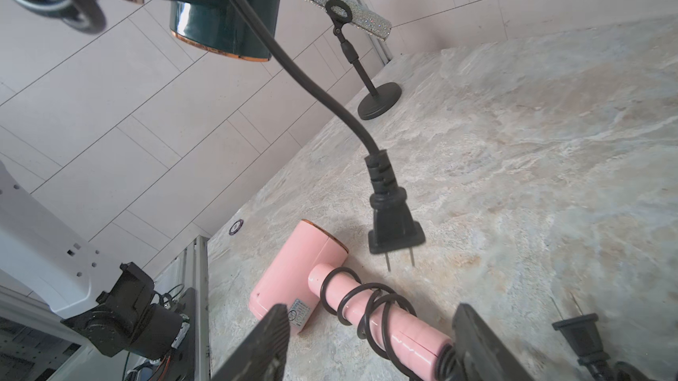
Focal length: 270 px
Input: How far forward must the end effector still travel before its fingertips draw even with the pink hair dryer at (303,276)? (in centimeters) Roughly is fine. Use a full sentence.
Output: The fingertips would draw even with the pink hair dryer at (303,276) after a forward move of 15 cm.
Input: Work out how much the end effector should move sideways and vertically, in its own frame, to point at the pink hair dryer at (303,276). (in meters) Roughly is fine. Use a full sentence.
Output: It's 0.08 m to the left and 0.15 m down in the gripper's frame.
